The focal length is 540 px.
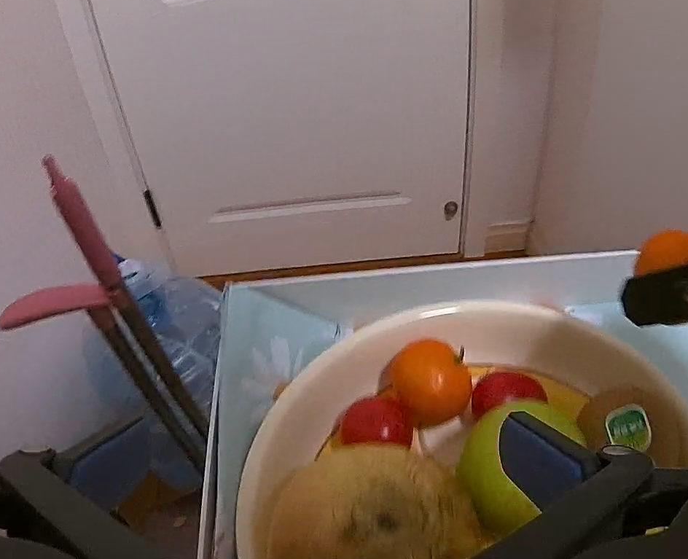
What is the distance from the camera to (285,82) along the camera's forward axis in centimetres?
108.5

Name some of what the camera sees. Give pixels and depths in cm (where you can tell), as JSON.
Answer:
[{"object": "brownish pear", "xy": [374, 520], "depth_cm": 15.5}, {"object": "kiwi", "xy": [627, 421], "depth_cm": 19.5}, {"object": "green apple", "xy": [491, 472]}, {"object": "cream bowl", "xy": [609, 334]}]

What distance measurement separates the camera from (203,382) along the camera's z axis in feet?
2.46

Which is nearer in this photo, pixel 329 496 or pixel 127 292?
pixel 329 496

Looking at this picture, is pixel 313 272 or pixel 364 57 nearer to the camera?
pixel 364 57

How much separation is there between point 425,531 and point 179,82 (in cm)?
109.7

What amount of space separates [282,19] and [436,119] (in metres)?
0.40

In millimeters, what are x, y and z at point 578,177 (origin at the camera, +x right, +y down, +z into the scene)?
(493, -216, 1059)

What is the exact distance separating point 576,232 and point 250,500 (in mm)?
1072

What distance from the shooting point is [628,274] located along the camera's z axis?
0.928 ft

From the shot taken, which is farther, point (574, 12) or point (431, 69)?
point (431, 69)

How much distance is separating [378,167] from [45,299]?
0.95 metres

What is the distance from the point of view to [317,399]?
237mm

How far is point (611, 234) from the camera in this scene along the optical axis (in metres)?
0.93

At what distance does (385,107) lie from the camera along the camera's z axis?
1139 millimetres

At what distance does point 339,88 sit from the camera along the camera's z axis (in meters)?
1.10

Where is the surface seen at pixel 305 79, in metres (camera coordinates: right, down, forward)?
(-0.079, -0.416, 1.082)

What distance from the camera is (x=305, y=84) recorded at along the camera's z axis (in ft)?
3.58
